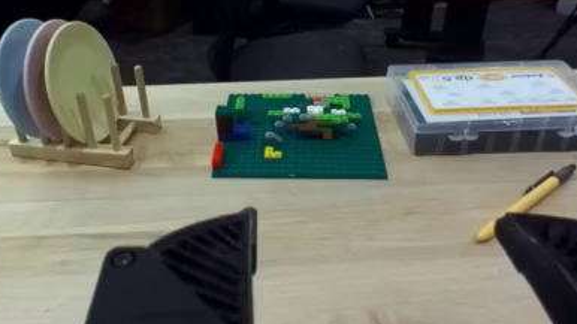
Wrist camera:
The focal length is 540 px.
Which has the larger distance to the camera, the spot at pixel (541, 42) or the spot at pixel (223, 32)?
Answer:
spot at pixel (541, 42)
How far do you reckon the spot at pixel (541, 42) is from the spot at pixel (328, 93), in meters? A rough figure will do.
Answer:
2.37
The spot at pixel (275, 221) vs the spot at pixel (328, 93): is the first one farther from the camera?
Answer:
No
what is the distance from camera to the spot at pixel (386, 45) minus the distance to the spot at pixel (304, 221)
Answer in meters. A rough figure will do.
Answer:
2.18
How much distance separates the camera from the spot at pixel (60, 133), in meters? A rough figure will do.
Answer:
0.50
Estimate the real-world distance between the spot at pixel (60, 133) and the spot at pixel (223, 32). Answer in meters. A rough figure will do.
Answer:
1.15
